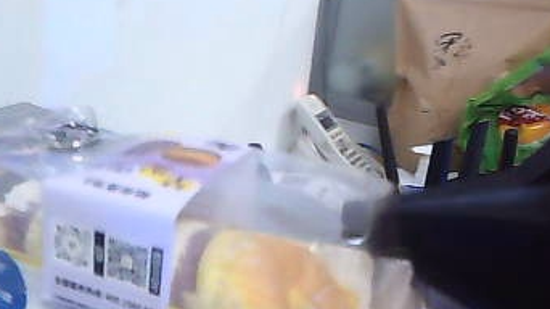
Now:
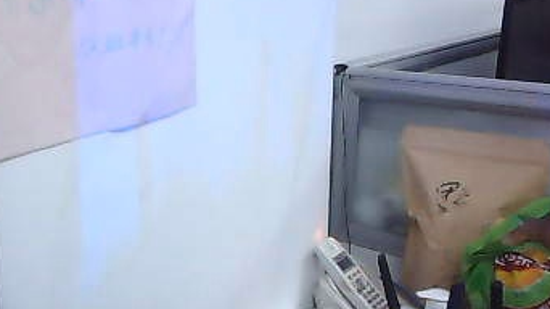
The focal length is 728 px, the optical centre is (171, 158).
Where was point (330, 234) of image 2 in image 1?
[311, 91]
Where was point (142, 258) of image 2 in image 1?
[115, 81]
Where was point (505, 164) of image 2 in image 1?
[517, 12]
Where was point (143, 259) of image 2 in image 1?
[117, 83]
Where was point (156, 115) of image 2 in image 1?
out of view
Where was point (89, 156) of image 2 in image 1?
out of view
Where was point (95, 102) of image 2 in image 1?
out of view
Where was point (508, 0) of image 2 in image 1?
out of view
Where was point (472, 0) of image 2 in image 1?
out of view
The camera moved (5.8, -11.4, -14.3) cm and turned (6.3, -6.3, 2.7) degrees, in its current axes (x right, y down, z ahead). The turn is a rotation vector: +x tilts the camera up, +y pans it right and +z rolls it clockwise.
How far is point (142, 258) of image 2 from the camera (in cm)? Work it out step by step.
Match in image 1: (115, 81)
Lens distortion: small
Without the rotation = (115, 81) rotated by (-6.3, 6.3, -2.7) degrees = (194, 162)
Disparity in y = 162 - 258 = -96 px
Pixels from centre = 162 - 158 = 4 px
Depth = (focal length · move down - pixels from centre · move ahead) / disparity = (728 · (-11.4) - 4 · (-14.3)) / (-96) = (-8299.2 - (-57.2)) / (-96) = -8242 / (-96) = 85.9 cm
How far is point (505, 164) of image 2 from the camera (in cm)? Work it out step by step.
Match in image 1: (517, 12)
Lens distortion: small
Without the rotation = (517, 12) rotated by (-6.3, 6.3, -2.7) degrees = (608, 69)
Disparity in x = 608 - 505 = 103 px
Pixels from centre = 608 - 171 = 437 px
Depth = (focal length · move right - pixels from centre · move ahead) / disparity = (728 · 5.8 - 437 · (-14.3)) / 103 = (4222.4 - (-6249.1)) / 103 = 10471.5 / 103 = 101.7 cm
